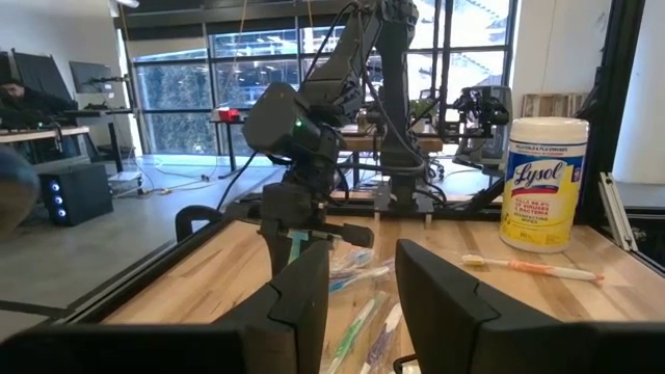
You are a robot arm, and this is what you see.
- If this photo were cut into a left photo and a right photo, which one, right or left, would the white-lidded wipes canister at pixel (548, 138) mostly fit into?
- right
- Which way should the camera pan to bring the white-lidded wipes canister at pixel (548, 138) to the centre of the view, left or right?
- right
- If fog creeps into the image from the bottom edge, which of the toothbrush at pixel (472, 260) or the white-lidded wipes canister at pixel (548, 138) is swallowed first?
- the toothbrush
